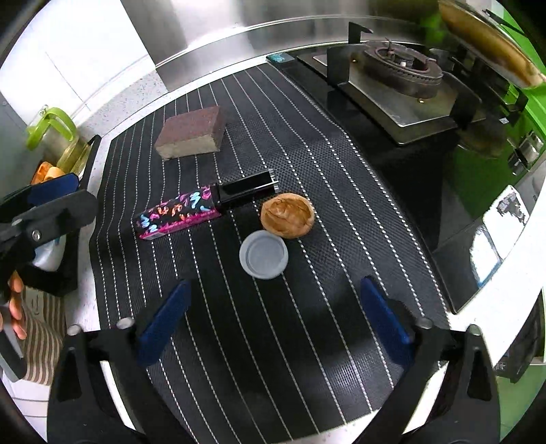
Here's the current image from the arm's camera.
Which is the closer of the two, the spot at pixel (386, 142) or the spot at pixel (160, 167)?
spot at pixel (386, 142)
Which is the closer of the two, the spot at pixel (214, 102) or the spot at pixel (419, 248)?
spot at pixel (419, 248)
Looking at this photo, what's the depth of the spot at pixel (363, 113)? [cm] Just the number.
18.4
